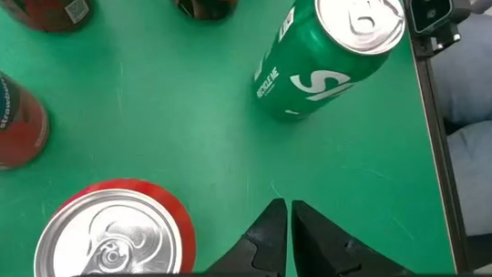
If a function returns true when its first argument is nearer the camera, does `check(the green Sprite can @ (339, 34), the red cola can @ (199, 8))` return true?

Yes

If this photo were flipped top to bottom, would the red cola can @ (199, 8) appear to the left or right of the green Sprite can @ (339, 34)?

Left

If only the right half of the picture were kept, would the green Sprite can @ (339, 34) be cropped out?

No

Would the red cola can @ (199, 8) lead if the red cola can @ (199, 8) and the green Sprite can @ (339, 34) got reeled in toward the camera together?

No

